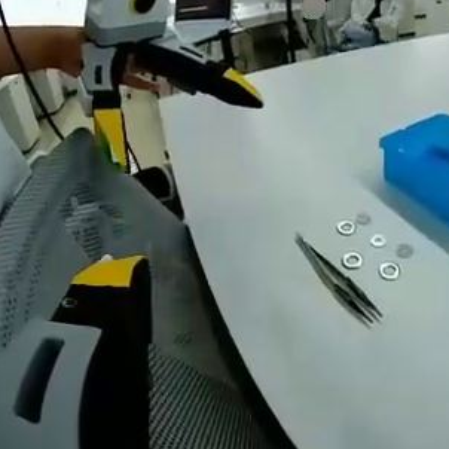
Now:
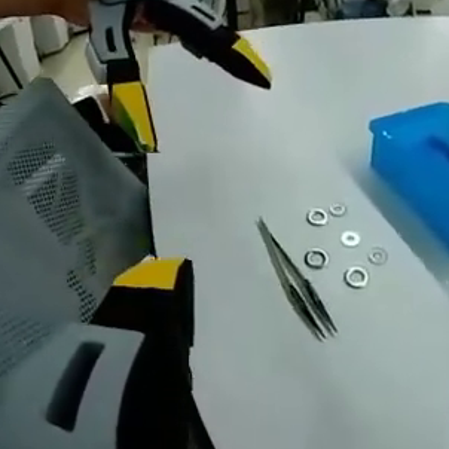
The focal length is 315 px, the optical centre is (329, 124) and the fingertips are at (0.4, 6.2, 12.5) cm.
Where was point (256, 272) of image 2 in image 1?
[302, 278]
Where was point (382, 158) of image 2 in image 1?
[394, 170]
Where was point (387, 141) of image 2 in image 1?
[396, 155]
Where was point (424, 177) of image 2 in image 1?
[433, 178]
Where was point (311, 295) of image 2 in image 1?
[353, 290]
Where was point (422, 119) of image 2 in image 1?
[424, 131]
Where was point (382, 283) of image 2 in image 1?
[412, 272]
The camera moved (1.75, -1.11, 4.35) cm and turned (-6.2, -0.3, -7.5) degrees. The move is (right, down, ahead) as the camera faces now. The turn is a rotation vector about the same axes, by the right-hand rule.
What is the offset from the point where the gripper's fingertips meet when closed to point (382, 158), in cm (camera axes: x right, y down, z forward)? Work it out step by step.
Same point in image 1: (394, 170)
Lens distortion: small
With the camera's turn undone = (394, 170) rotated by (6.2, 0.3, 7.5) degrees = (391, 144)
Disparity in y = 144 - 158 = -14 px
Pixels from centre = 144 - 124 = 20 px
Depth = (focal length · move down - pixels from centre · move ahead) / disparity = (315 · (-1.11) - 20 · 4.35) / (-14) = (-349.65 - 87) / (-14) = -436.65 / (-14) = 31.2 cm
Right of the camera ≈ 5.4 cm
Down from the camera ≈ 3.4 cm
From the fingertips = (right, down, depth) - fingertips = (5.4, 3.4, 31.2) - (0.4, 6.2, 12.5) = (5.0, -2.8, 18.7) cm
Would closing now pinch that exact spot? no
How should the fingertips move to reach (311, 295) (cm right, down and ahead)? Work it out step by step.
Same point in image 1: (353, 290)
Lens distortion: noticeable, but triangulation still works here
With the camera's turn undone = (353, 290) rotated by (6.2, 0.3, 7.5) degrees = (335, 250)
Disparity in y = 250 - 295 = -45 px
Pixels from centre = 250 - 124 = 126 px
Depth = (focal length · move down - pixels from centre · move ahead) / disparity = (315 · (-1.11) - 126 · 4.35) / (-45) = (-349.65 - 548.1) / (-45) = -897.75 / (-45) = 19.9 cm
Right of the camera ≈ -1.3 cm
Down from the camera ≈ 12.0 cm
From the fingertips = (right, down, depth) - fingertips = (-1.3, 12.0, 19.9) - (0.4, 6.2, 12.5) = (-1.7, 5.8, 7.4) cm
Would closing now pinch that exact spot? no
